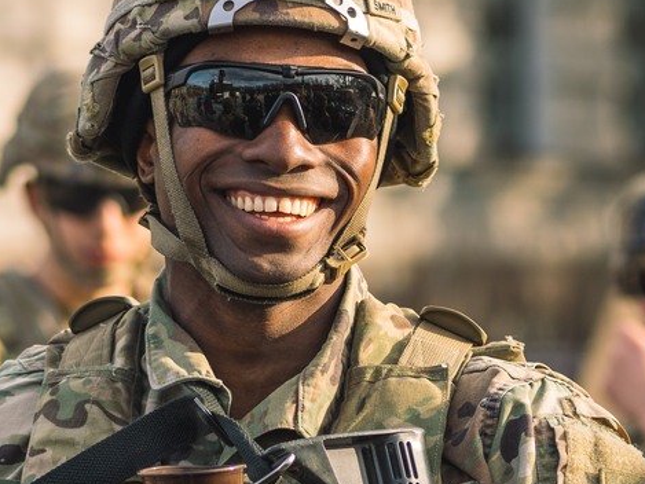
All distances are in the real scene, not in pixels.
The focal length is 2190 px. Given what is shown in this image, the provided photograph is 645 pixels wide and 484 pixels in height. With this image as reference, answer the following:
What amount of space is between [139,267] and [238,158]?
2561 mm

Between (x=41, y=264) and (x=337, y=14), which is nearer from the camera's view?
(x=337, y=14)

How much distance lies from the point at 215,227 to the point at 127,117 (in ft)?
1.06

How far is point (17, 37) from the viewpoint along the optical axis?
15466 millimetres

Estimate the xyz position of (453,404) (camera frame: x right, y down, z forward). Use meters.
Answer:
(0.19, 0.24, 3.21)

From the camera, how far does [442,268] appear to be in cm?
1811

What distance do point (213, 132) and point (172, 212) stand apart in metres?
0.16

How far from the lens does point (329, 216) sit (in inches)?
133

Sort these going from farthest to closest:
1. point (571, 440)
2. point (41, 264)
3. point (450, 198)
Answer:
1. point (450, 198)
2. point (41, 264)
3. point (571, 440)

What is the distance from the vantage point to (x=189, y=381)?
129 inches

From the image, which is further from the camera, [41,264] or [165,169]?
[41,264]

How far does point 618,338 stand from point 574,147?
44.3ft

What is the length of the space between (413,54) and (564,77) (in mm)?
16055

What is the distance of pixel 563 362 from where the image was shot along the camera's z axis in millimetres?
16201

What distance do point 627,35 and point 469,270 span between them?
314 centimetres

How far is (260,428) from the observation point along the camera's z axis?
3.25 meters

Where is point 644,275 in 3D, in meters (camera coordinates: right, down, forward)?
(0.93, 0.10, 6.39)

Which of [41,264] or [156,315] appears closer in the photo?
[156,315]

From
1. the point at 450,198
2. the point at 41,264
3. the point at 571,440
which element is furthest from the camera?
the point at 450,198

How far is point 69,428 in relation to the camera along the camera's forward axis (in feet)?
10.8

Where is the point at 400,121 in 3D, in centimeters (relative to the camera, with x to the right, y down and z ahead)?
(13, -20, 362)

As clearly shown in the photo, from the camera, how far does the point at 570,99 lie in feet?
63.8

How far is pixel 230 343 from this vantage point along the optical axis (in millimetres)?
3402
